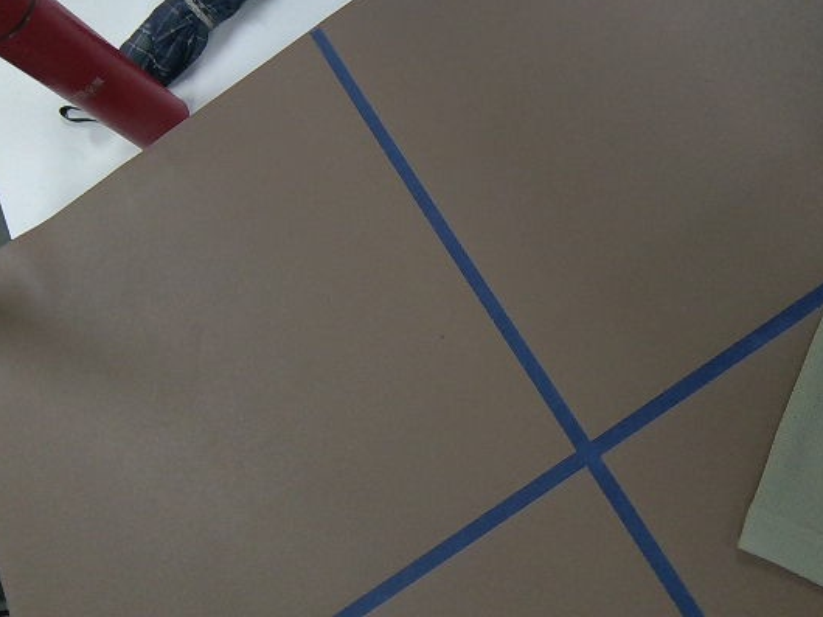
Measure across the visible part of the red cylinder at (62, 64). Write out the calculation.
Actual size ≈ 6.0 cm
Edge pixels: (47, 84), (89, 30)
Size in the image = √((89 − 47)² + (84 − 30)²) = 68 px
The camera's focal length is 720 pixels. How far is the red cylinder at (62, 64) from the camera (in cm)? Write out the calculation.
Distance from the camera = focal length × actual size / size in the image = 720 × 6.0 / 68 = 63.5 cm
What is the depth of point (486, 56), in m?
0.543
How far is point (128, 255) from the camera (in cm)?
57.2
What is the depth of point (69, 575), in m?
0.496
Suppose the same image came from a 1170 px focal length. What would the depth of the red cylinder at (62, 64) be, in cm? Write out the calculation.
Distance from the camera = focal length × actual size / size in the image = 1170 × 6.0 / 68 = 103.2 cm
